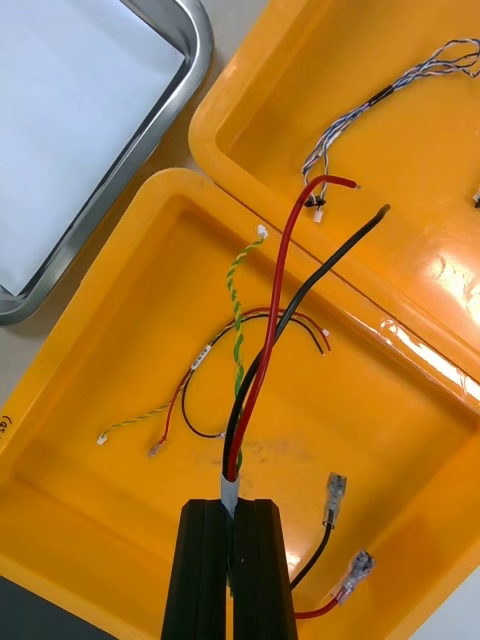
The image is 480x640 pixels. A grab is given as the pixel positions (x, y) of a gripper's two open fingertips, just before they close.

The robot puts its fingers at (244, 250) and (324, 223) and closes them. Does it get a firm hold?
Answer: Yes

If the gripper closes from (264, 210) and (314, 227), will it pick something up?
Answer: Yes

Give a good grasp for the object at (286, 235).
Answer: [[264, 229], [300, 244]]

